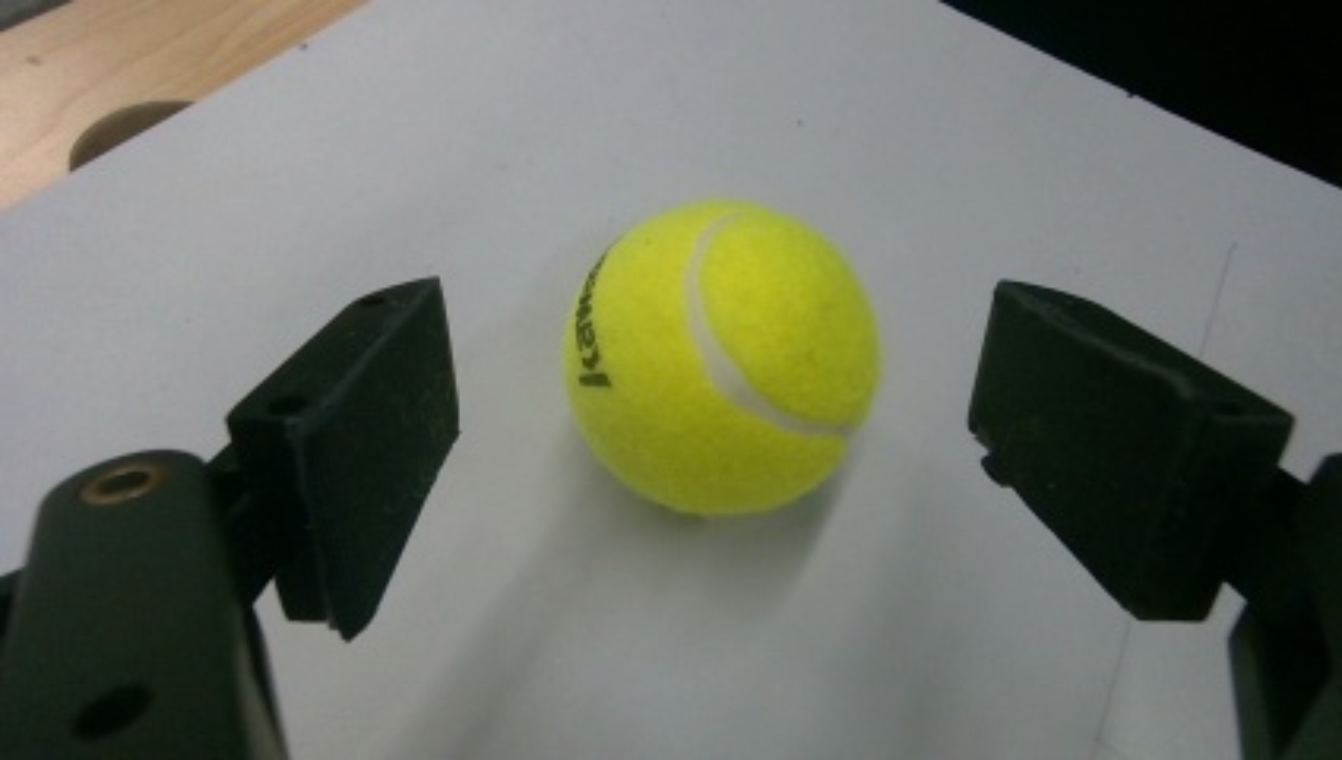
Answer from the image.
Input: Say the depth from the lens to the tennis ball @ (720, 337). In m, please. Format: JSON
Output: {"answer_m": 0.120}
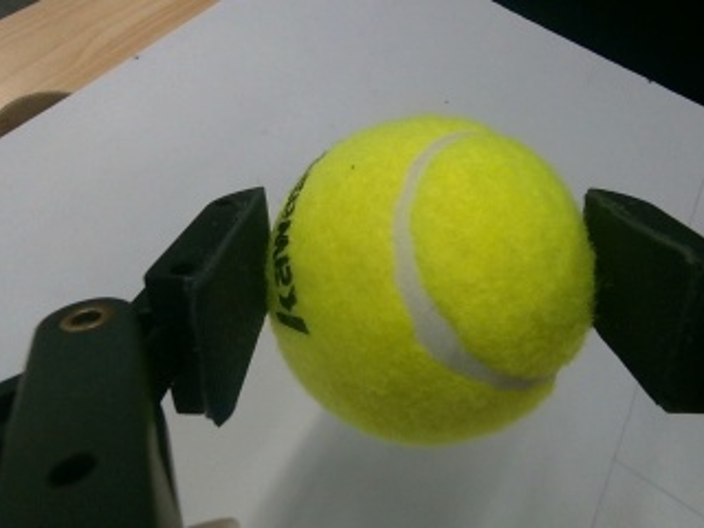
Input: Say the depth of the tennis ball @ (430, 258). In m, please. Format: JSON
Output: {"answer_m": 0.082}
